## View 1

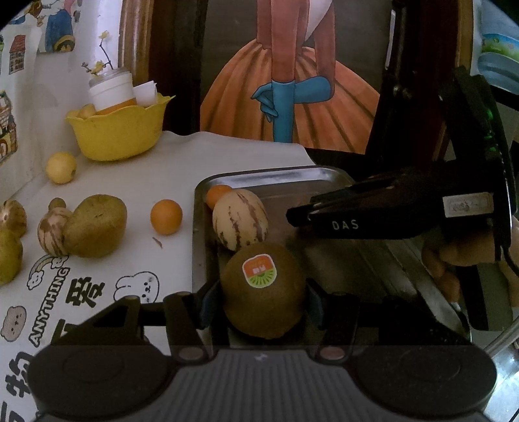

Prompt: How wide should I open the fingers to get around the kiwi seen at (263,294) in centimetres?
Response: The kiwi seen at (263,294) measures 4.9 centimeters across.

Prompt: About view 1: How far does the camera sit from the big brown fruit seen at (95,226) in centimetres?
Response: The camera's distance to the big brown fruit seen at (95,226) comes out to 16.5 centimeters.

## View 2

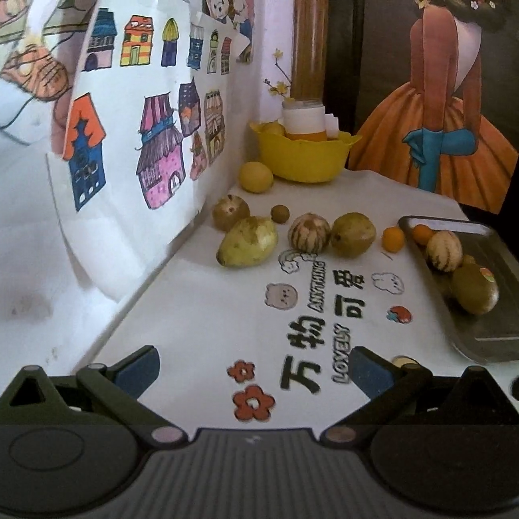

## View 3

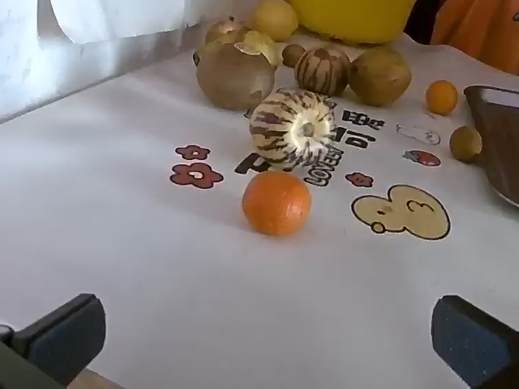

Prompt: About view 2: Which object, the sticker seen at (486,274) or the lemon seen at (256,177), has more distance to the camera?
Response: Of the sticker seen at (486,274) and the lemon seen at (256,177), the camera is farther from the lemon.

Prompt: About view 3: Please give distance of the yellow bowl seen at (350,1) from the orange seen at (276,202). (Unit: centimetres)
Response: A string stretched from the yellow bowl seen at (350,1) to the orange seen at (276,202) would measure 46.6 centimeters.

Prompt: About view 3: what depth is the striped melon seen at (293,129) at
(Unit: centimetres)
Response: The distance from the camera to the striped melon seen at (293,129) is 30.3 centimeters.

